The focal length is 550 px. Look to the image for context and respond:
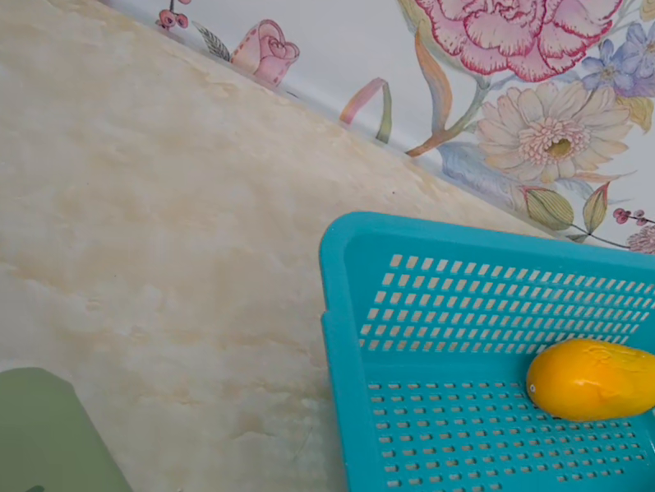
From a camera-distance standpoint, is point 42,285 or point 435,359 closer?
point 42,285

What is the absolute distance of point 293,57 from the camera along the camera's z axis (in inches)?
20.79

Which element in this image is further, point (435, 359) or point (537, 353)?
point (537, 353)

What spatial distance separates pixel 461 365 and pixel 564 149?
0.799 feet

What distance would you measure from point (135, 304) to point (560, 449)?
1.000ft

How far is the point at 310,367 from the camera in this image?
359 mm

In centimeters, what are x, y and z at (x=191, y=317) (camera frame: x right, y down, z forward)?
(-8.2, 4.3, 35.4)

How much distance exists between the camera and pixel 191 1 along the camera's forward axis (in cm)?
52.1

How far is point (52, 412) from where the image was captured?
0.767 ft

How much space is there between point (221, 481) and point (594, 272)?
0.274 meters

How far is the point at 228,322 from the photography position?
0.361m

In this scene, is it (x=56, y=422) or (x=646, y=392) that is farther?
(x=646, y=392)

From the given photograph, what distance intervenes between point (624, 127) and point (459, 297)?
265 millimetres

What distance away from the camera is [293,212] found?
0.434 metres

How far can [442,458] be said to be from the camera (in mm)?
342

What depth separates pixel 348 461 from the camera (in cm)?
21.6

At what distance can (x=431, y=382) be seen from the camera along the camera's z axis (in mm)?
378

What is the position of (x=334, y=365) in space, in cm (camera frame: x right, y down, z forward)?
(0.4, 5.0, 24.1)

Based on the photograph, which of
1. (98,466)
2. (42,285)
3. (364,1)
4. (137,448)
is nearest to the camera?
(98,466)

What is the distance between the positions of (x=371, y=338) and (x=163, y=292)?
131 millimetres

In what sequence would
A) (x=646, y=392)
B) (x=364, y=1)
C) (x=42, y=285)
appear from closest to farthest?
(x=42, y=285) < (x=646, y=392) < (x=364, y=1)

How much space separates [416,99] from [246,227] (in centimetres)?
21.0

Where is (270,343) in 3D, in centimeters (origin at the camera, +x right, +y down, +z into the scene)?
(-3.5, 6.0, 36.1)
